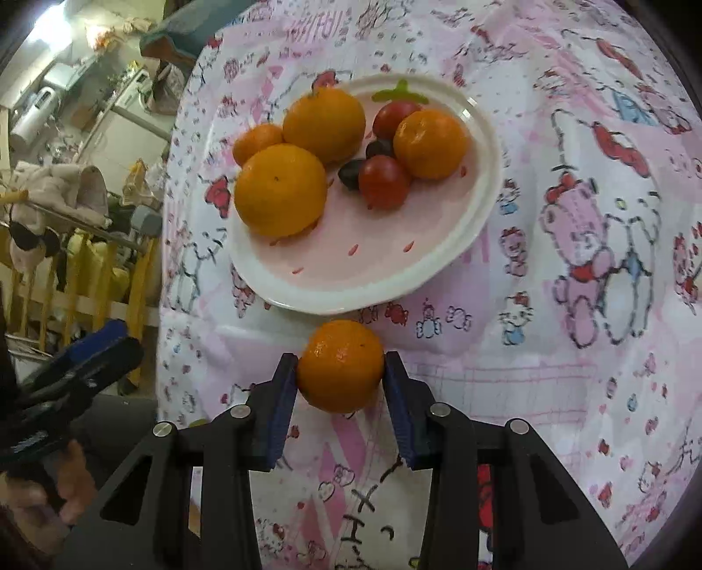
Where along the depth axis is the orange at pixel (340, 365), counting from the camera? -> About 103 mm.
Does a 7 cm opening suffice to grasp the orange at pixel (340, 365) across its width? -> Yes.
